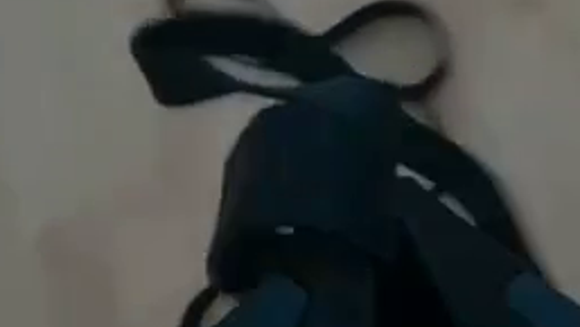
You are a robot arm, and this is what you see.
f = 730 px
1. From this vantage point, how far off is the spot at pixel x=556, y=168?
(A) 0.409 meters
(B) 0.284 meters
B
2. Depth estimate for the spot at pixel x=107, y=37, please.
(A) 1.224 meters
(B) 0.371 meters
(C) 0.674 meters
B
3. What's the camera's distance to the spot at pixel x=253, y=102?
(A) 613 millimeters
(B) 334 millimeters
B
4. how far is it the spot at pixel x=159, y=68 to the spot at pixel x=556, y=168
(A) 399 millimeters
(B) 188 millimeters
B
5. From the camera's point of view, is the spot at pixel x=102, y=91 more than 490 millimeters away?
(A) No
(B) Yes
A
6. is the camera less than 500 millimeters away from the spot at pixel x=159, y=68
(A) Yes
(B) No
A
